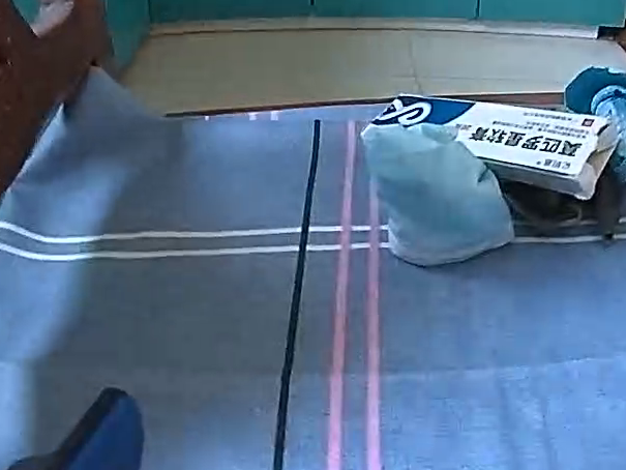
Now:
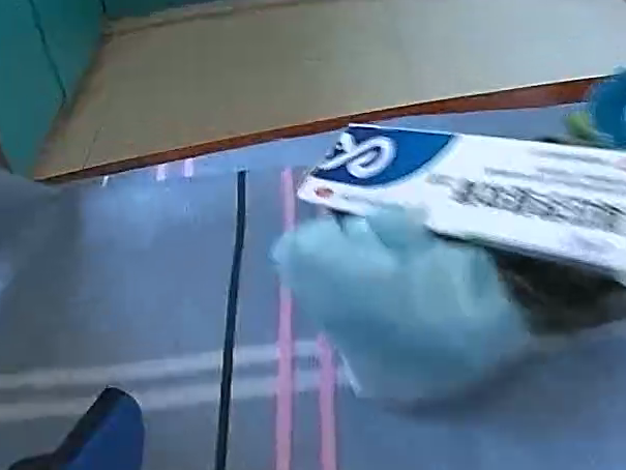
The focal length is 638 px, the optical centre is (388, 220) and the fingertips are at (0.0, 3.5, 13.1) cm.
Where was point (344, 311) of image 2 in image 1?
[402, 177]
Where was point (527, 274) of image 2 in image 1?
[514, 193]
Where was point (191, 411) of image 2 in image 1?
[276, 257]
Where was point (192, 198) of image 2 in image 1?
[278, 134]
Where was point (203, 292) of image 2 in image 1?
[286, 191]
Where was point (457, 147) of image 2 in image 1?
[476, 109]
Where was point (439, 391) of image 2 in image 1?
[451, 258]
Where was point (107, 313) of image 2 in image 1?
[211, 200]
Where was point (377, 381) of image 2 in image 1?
[411, 242]
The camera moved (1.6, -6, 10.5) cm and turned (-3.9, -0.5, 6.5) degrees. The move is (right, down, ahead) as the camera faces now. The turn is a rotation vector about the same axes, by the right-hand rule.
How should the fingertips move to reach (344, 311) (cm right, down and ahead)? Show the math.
In image 1: (402, 177)
Lens distortion: small
Corrected for the turn = (402, 177) rotated by (3.9, 0.5, -6.5) degrees = (400, 132)
Shift in y = 132 - 311 = -179 px
Pixels from centre = 132 - 220 = -88 px
Depth = (focal length · move down - pixels from centre · move ahead) / shift = (638 · (-6) - (-88) · 10.5) / (-179) = (-3828 - (-924)) / (-179) = -2904 / (-179) = 16.2 cm
Right of the camera = (x - centre x) · depth / focal length = (344 - 388) · 16.2 / 638 = -1.1 cm
Down from the camera = (y - centre y) · depth / focal length = (311 - 220) · 16.2 / 638 = 2.3 cm
Offset = (right, down, depth) - fingertips = (-1.1, 2.3, 16.2) - (0.0, 3.5, 13.1) = (-1.1, -1.2, 3.1) cm
Between the fingers? no
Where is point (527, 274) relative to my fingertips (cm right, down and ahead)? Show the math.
In image 1: (514, 193)
Lens distortion: small
Corrected for the turn = (514, 193) rotated by (3.9, 0.5, -6.5) degrees = (514, 135)
Shift in y = 135 - 274 = -139 px
Pixels from centre = 135 - 220 = -85 px
Depth = (focal length · move down - pixels from centre · move ahead) / shift = (638 · (-6) - (-85) · 10.5) / (-139) = (-3828 - (-892.5)) / (-139) = -2935.5 / (-139) = 21.1 cm
Right of the camera = (x - centre x) · depth / focal length = (527 - 388) · 21.1 / 638 = 4.6 cm
Down from the camera = (y - centre y) · depth / focal length = (274 - 220) · 21.1 / 638 = 1.8 cm
Offset = (right, down, depth) - fingertips = (4.6, 1.8, 21.1) - (0.0, 3.5, 13.1) = (4.6, -1.7, 8.0) cm
Between the fingers? no
